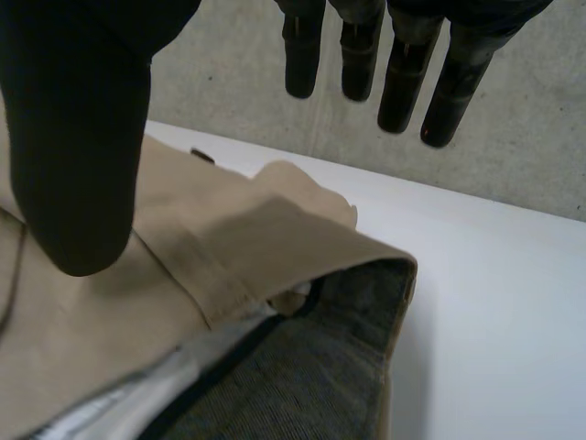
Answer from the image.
Let me know whether point (385, 56) is farther from the camera than 9 inches. -> Yes.
Please compute the straight-line distance between point (385, 56) and point (579, 142). Answer in a sentence. -> A straight line from point (385, 56) to point (579, 142) would be 11.2 inches long.
is point (484, 293) further away than 18 inches from cam -> No.
Is point (317, 90) nearer the camera than point (579, 142), or is it the reverse? Answer in a sentence. -> Weighing point (317, 90) against point (579, 142) for camera distance, the nearer is point (579, 142).
Less than 30 inches from the camera: is that where point (479, 246) is? -> Yes.
